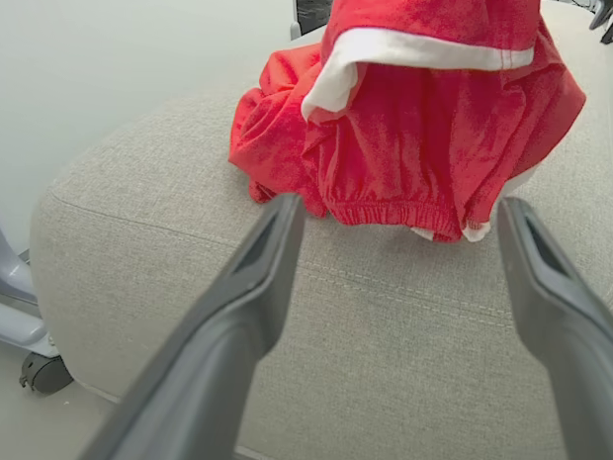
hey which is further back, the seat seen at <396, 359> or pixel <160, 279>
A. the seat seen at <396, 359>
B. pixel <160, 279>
B
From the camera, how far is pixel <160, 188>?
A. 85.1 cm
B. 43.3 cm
B
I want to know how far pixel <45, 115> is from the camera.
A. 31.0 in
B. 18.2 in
A
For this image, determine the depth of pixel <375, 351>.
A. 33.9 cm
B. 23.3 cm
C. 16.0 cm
A
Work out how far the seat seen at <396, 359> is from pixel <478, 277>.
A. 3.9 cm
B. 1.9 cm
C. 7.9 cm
C
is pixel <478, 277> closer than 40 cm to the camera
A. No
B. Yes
B
